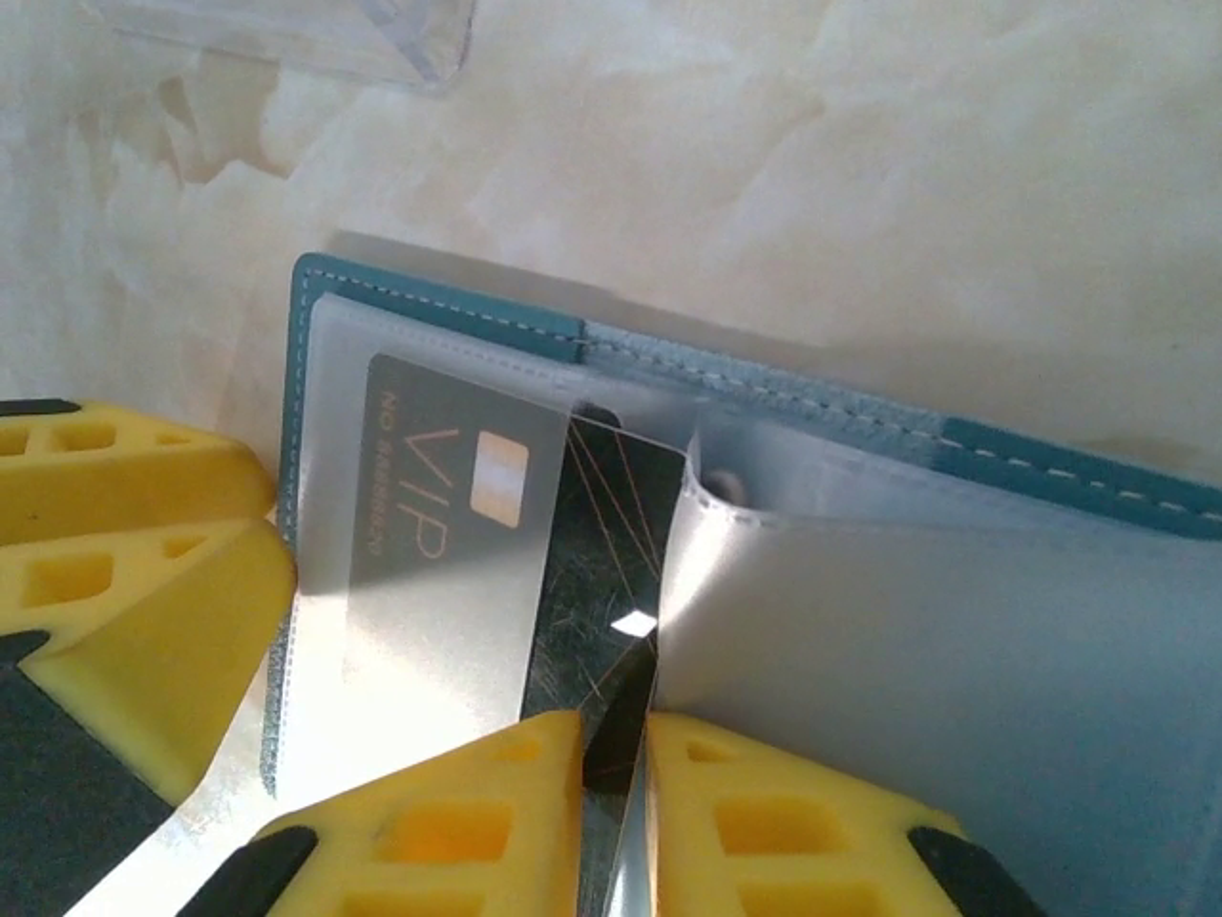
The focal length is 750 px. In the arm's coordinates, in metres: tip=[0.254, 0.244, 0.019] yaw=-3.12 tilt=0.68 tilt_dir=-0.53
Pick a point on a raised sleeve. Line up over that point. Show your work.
Raised sleeve: pixel (917, 652)
Spot straight below the gripper: (616, 750)
Error right in the image ≈ 0.034 m
Error up in the image ≈ 0.019 m
Image right, in the arm's axes = (cos(yaw), sin(yaw)) = (cos(-3.12), sin(-3.12)) = (-1.000, -0.022)
Image up, in the arm's axes = (-sin(yaw), cos(yaw)) = (0.022, -1.000)
Move = error right · image right + error up · image up = 0.034 · (-1.000, -0.022) + 0.019 · (0.022, -1.000) = (-0.034, -0.020) m
Goal = tip + move = (0.254, 0.244) + (-0.034, -0.020) = (0.220, 0.224) m
Length of the move = √((-0.034)² + (-0.020)²) = 0.039 m
Lined up to begin with (within 0.02 m)? 0.039 ≥ 0.02, so no
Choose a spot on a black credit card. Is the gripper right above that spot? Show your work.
Black credit card: pixel (602, 554)
Spot straight below the gripper: (616, 750)
Error right in the image ≈ -0.001 m
Error up in the image ≈ 0.025 m
Image right, in the arm's axes = (cos(yaw), sin(yaw)) = (cos(-3.12), sin(-3.12)) = (-1.000, -0.022)
Image up, in the arm's axes = (-sin(yaw), cos(yaw)) = (0.022, -1.000)
Move = error right · image right + error up · image up = -0.001 · (-1.000, -0.022) + 0.025 · (0.022, -1.000) = (0.002, -0.025) m
Goal = tip + move = (0.254, 0.244) + (0.002, -0.025) = (0.256, 0.219) m
Length of the move = √(0.002² + (-0.025)²) = 0.025 m
Lined up (within 0.02 m)? 0.025 ≥ 0.02, so no
